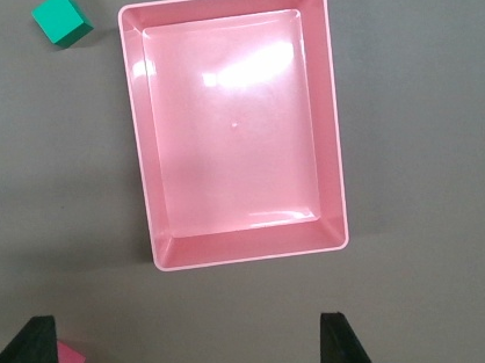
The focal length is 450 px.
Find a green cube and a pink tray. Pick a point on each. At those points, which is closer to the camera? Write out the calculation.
Green cube: at (59, 16), depth: about 55.9 cm
Pink tray: at (230, 73), depth: about 61.7 cm
Compare the depths: 55.9 < 61.7
Closer: green cube
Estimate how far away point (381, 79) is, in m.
0.619
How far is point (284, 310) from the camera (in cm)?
66.2
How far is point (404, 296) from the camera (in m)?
0.660
